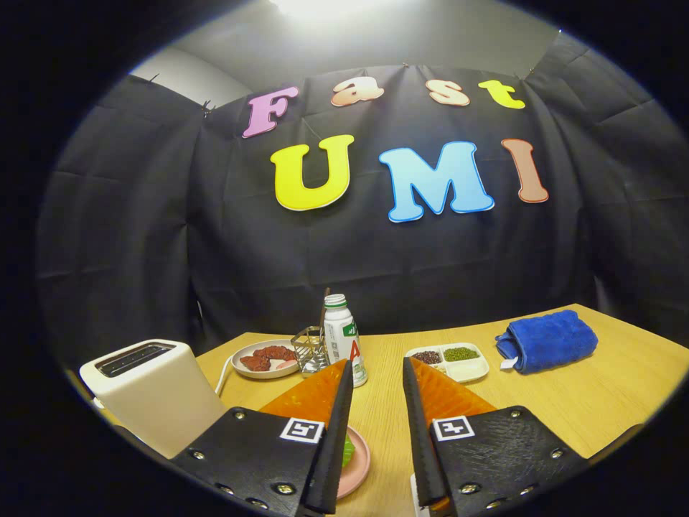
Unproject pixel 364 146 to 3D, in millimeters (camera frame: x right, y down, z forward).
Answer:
(56, -447, 733)

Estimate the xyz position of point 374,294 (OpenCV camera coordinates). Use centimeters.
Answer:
(9.0, 12.5, 71.1)

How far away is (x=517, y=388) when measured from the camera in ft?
0.80

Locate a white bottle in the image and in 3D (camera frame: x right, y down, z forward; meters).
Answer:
(344,337), at (-0.004, 0.151, 0.376)

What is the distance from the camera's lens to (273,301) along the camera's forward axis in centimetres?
78.2

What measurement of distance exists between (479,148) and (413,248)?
46.9 cm

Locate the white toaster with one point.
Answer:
(155,391)

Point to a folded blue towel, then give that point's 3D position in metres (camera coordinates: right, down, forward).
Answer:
(546, 341), at (0.347, 0.167, 0.271)

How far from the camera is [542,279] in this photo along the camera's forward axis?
57.0cm

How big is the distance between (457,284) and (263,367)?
604 millimetres

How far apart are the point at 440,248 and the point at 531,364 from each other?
475mm

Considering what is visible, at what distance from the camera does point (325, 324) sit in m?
0.39

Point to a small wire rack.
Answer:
(307, 350)

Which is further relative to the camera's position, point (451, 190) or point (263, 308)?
point (263, 308)

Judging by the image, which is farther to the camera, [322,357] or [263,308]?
[263,308]

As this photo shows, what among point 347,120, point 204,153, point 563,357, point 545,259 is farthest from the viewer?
point 204,153

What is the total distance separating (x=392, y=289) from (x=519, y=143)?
762 mm

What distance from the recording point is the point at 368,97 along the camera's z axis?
73.1 centimetres

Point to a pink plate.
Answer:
(358, 467)

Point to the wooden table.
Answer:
(603,402)

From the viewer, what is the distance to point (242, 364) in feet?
1.60

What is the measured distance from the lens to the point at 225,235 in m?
0.82

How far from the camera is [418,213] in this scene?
2.253 ft
